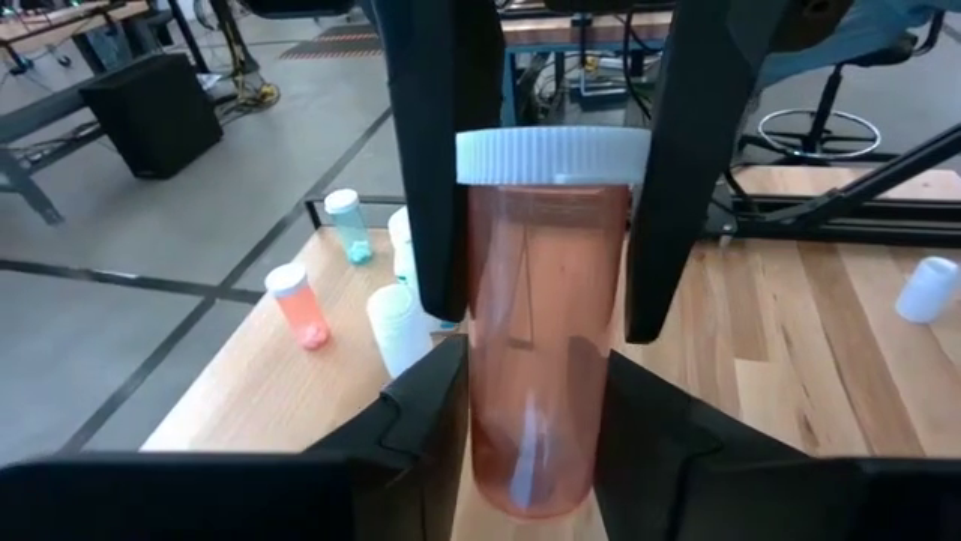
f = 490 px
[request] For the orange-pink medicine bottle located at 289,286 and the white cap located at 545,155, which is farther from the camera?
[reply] the orange-pink medicine bottle
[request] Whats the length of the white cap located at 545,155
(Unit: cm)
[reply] approximately 2.9cm
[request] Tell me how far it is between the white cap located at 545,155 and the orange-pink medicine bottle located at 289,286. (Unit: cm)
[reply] approximately 28.6cm
